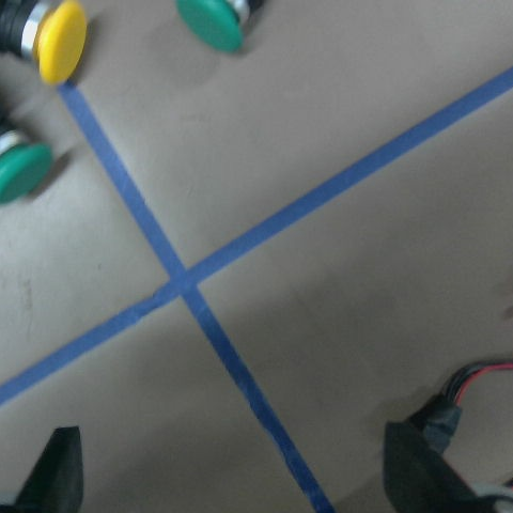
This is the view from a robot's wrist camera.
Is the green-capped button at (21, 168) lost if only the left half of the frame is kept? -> no
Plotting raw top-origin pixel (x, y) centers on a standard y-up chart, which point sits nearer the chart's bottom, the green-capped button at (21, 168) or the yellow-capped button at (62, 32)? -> the yellow-capped button
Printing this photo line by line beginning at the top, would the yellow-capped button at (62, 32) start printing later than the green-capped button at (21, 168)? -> no
